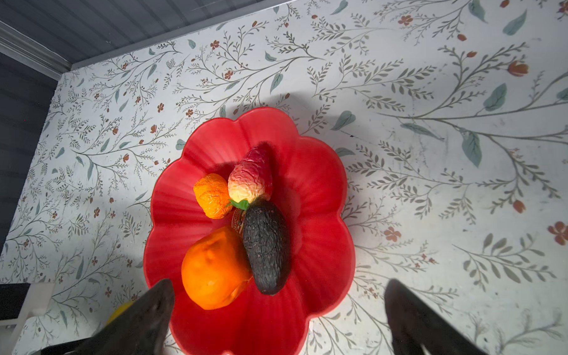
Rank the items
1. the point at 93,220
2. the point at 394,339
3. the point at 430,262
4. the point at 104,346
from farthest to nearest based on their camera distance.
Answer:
the point at 93,220 > the point at 430,262 > the point at 394,339 > the point at 104,346

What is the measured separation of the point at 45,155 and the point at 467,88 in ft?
2.603

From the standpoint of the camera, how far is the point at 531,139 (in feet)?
0.661

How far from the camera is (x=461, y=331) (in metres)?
0.191

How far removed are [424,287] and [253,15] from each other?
0.429m

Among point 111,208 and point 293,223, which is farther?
point 111,208

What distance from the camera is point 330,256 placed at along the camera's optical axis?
8.28 inches

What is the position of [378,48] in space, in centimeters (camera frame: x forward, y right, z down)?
(26.9, 12.0, -15.5)

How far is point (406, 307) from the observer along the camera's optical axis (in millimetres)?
81

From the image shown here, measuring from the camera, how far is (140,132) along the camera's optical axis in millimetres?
387

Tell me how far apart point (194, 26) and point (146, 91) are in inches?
6.34

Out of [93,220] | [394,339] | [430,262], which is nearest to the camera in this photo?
[394,339]

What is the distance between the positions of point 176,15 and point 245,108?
288 mm

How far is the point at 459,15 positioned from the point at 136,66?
1.805 feet

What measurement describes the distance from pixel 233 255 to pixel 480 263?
22.9cm

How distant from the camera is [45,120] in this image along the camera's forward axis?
55.6cm

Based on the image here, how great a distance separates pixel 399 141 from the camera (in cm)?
23.9

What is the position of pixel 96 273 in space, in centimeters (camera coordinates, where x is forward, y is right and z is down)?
(34.9, -31.0, 14.9)

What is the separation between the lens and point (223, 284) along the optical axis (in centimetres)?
20.8

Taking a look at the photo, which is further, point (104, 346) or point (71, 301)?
point (71, 301)

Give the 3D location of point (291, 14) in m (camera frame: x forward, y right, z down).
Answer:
(0.327, 0.011, -0.241)

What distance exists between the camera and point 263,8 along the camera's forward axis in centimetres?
36.3
